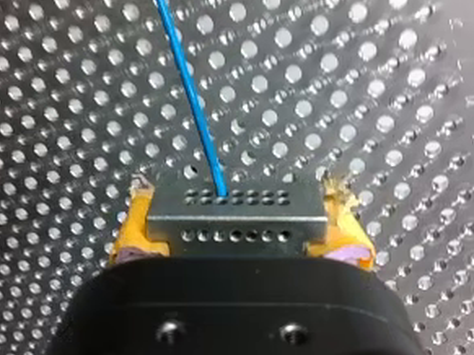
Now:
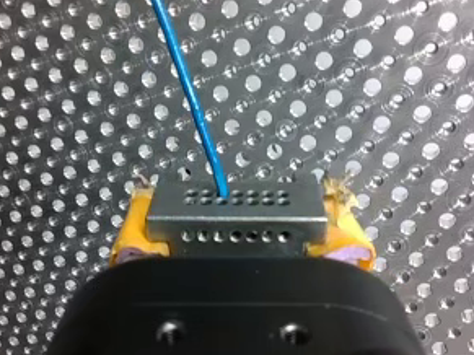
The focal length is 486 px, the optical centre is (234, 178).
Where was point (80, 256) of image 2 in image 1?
[64, 257]
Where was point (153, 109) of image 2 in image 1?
[133, 117]
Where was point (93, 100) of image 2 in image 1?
[75, 108]
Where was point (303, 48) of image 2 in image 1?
[274, 60]
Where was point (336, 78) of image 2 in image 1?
[305, 90]
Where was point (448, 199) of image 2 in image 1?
[411, 202]
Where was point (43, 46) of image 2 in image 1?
[26, 57]
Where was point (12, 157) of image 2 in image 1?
out of view
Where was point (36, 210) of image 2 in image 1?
[21, 213]
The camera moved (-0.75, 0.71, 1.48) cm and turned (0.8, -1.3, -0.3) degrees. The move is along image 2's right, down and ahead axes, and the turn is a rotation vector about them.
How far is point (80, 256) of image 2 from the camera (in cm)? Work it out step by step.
Same point in image 1: (64, 257)
Lens distortion: small
Without the rotation = (64, 257) rotated by (-0.8, 1.3, 0.3) degrees = (75, 262)
Parallax in y = 262 - 256 = 6 px, too small to triangulate
Depth: about 35.5 cm
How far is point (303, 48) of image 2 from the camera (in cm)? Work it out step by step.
Same point in image 1: (274, 60)
Lens distortion: small
Without the rotation = (274, 60) rotated by (-0.8, 1.3, 0.3) degrees = (286, 67)
Parallax in y = 67 - 48 = 19 px
Pixels from centre = 67 - 178 = -111 px
Depth = (focal length * move down - pixels from centre * move ahead) / parallax = (486 * 0.71 - (-111) * 1.48) / 19 = (345.06 - (-164.28)) / 19 = 509.34 / 19 = 26.8 cm
